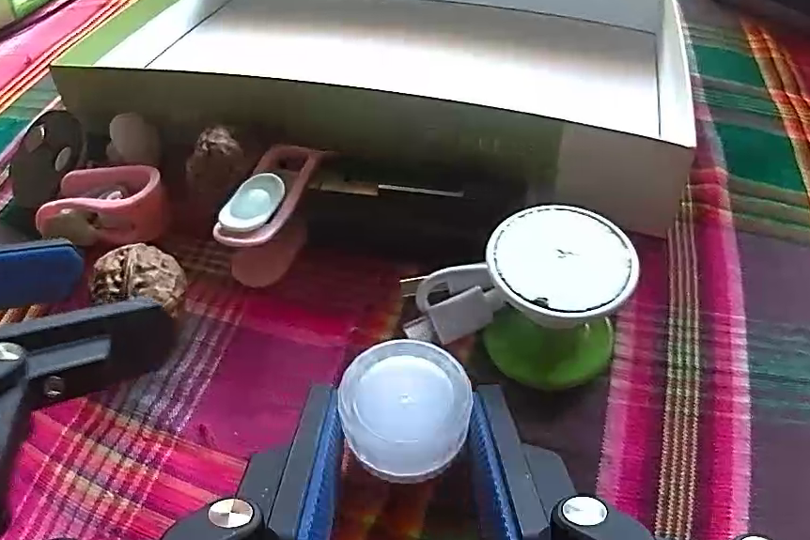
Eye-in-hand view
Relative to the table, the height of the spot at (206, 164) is 1 in.
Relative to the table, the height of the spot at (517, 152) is 1 in.
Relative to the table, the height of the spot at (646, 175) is 1 in.
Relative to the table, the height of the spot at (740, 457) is 0 in.
